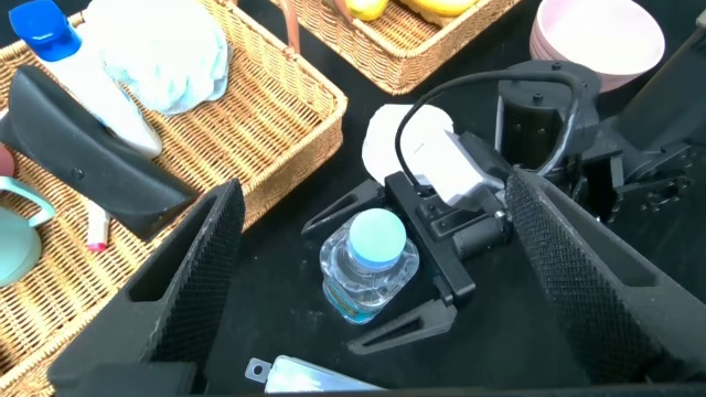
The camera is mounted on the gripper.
> I want to know how far point 643,197 is from the camera. Give it in cm. Digits only.
26
> Report the point-to-point distance between point 289,248 and point 499,206. Give it in cm. Digits only.
23
> Could you work out the distance between point 242,162 and point 643,197? Give it in cm. Digits only.
35
> How far is point 289,38 away from point 389,63? Give it in cm. Digits only.
12
> Between point 289,248 and point 627,293, which is at greater depth?
point 289,248
> How much distance separates the camera from point 242,162? Give it in cm. Digits only.
38
